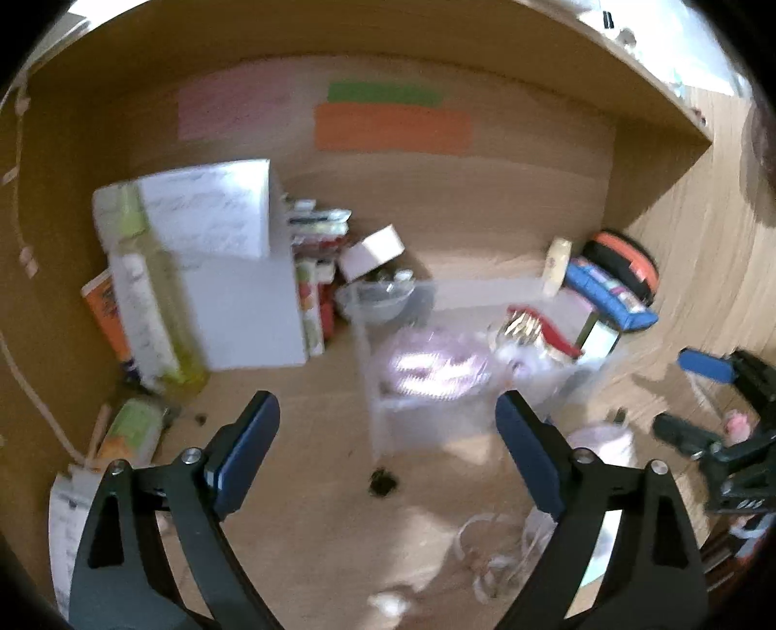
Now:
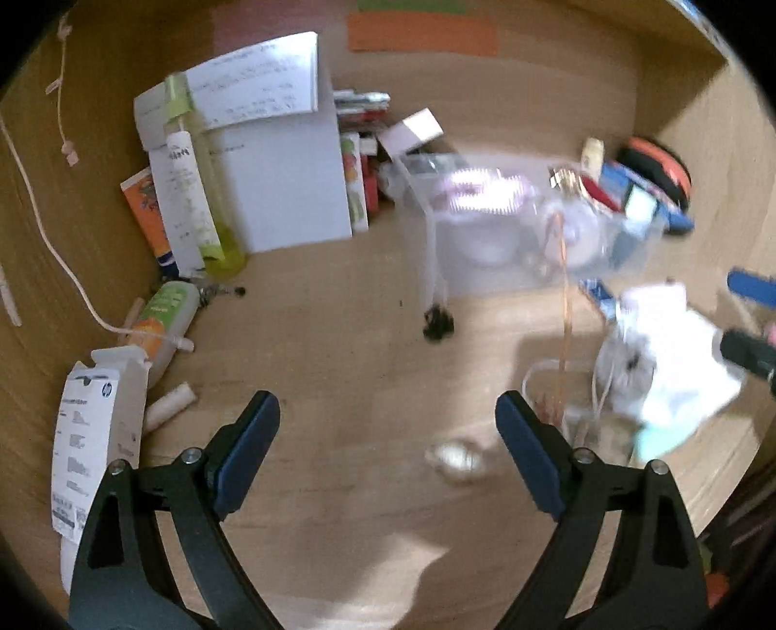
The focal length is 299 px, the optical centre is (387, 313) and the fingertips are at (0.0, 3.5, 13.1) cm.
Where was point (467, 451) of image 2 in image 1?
[403, 597]
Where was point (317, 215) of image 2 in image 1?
[273, 341]
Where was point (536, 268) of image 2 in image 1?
[484, 415]
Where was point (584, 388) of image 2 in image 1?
[514, 538]
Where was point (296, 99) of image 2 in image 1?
[246, 239]
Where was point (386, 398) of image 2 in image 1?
[334, 548]
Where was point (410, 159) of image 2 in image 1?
[366, 288]
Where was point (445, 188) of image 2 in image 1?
[394, 373]
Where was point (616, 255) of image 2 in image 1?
[569, 389]
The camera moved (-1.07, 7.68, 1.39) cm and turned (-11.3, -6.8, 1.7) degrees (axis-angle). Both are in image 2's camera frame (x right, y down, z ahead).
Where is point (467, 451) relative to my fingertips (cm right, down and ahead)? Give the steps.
Match in image 1: (403, 597)
Lens distortion: too large to triangulate
Estimated depth: about 14.0 cm
Right of the camera: about 4.2 cm
Down from the camera: about 7.2 cm
Offset = (right, down, depth) - fingertips = (4.2, 7.2, 14.0) - (0.0, 3.5, 13.1) = (4.2, 3.7, 0.9) cm
Between the fingers? no
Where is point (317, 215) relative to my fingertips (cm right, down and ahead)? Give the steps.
Match in image 1: (273, 341)
Lens distortion: too large to triangulate
Estimated depth: about 29.4 cm
Right of the camera: about -7.3 cm
Down from the camera: about -10.2 cm
Offset = (right, down, depth) - fingertips = (-7.3, -10.2, 29.4) - (0.0, 3.5, 13.1) = (-7.3, -13.7, 16.3) cm
Between the fingers? no
